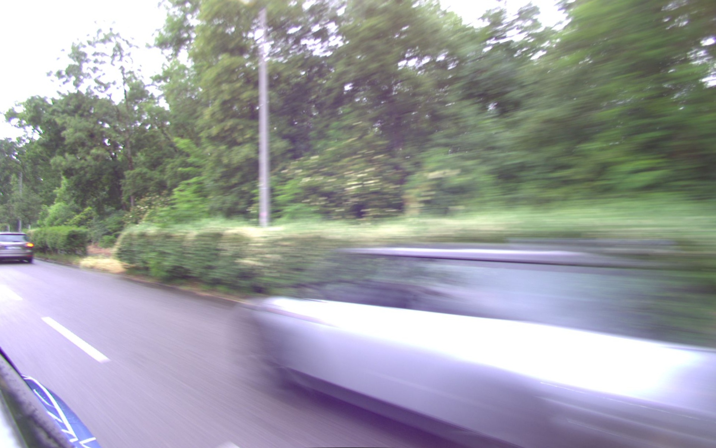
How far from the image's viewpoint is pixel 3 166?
6577 cm

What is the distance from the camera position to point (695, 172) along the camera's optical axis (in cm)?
845

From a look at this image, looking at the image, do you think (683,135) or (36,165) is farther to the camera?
(36,165)

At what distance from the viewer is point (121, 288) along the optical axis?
10.0 metres

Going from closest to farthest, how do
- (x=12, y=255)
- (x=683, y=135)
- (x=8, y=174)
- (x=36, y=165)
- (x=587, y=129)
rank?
(x=683, y=135) < (x=587, y=129) < (x=12, y=255) < (x=36, y=165) < (x=8, y=174)

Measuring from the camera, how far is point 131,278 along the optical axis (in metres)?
12.6

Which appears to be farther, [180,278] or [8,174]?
[8,174]

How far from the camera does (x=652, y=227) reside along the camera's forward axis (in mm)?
3516

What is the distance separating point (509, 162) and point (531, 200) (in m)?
1.24

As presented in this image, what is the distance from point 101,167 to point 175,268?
29.8 meters

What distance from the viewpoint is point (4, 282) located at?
36.8 feet

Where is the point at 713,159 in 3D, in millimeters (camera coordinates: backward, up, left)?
(-8606, 1408, -8342)

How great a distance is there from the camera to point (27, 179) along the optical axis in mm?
70744

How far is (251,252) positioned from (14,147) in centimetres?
7483

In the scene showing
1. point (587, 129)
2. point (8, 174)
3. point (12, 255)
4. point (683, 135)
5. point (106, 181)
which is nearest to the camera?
point (683, 135)

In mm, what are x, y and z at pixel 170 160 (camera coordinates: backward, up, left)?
(-31307, 5084, 15260)

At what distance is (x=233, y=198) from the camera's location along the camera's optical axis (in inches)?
717

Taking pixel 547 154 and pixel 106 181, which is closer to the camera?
pixel 547 154

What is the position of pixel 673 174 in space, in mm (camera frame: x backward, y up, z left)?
(-8678, 1100, -7491)

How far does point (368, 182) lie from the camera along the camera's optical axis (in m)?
14.0

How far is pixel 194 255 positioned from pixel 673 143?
13171 millimetres

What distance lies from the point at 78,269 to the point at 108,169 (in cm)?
2132

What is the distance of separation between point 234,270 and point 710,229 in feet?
25.7
